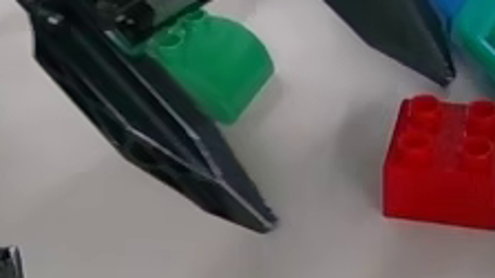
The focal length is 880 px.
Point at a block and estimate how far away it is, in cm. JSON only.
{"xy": [447, 162], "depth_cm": 22.9}
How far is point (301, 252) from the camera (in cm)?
23.6
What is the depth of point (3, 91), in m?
0.310
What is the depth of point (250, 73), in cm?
28.4
